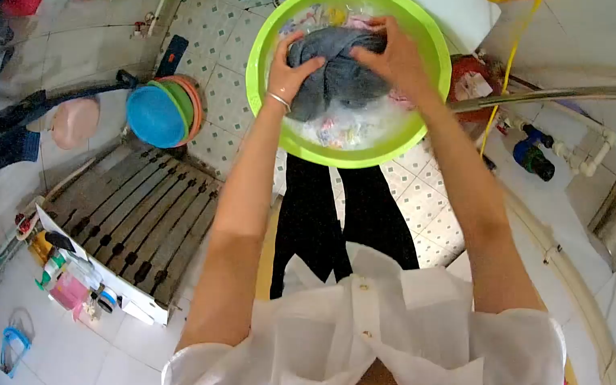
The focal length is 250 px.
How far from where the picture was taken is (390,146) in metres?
0.626

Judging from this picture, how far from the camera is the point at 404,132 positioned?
0.611 meters

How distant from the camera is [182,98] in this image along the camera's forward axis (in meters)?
0.976

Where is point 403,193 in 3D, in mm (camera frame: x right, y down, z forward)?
(536, 3, 1320)

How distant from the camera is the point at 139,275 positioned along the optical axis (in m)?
0.612

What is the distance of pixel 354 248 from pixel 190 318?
0.302 metres

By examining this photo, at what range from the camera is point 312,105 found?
0.487 m

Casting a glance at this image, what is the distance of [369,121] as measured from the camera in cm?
59.6

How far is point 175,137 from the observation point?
1.022 meters

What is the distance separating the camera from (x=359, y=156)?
63.4 cm

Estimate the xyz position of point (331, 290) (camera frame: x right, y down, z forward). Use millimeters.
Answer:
(25, 108, 257)

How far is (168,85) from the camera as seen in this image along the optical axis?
3.032ft

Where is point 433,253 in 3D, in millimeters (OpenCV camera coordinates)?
(878, 429, 1543)
